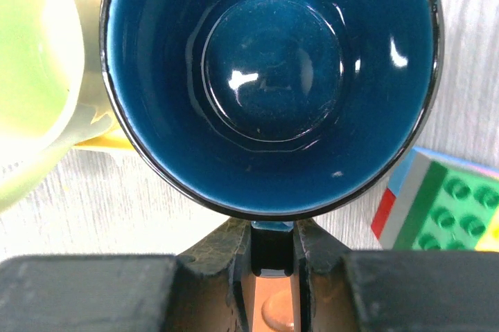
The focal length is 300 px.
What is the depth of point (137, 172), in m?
0.20
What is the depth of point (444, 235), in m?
0.15
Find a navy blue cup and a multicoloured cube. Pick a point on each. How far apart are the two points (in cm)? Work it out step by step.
Navy blue cup: pixel (271, 91), depth ≈ 15.0 cm
Multicoloured cube: pixel (454, 207), depth ≈ 14.6 cm
Gap across the image ≈ 10.7 cm
Depth gap = 15.0 - 14.6 = 0.4 cm
Total distance = sqrt(gap across the image^2 + depth gap^2) = sqrt(10.7^2 + 0.4^2) = 10.7 cm
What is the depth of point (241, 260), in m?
0.08
